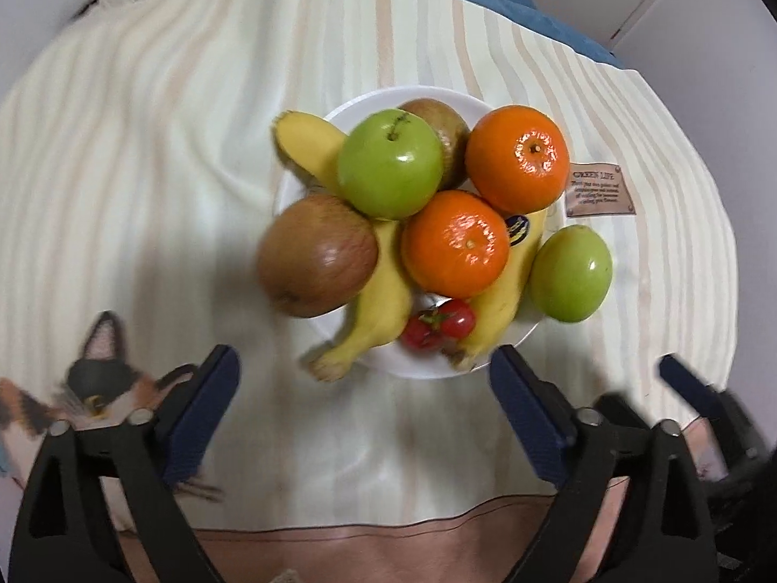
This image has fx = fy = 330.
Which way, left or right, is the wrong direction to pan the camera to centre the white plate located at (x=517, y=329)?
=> left
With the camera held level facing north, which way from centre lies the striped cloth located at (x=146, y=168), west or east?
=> west
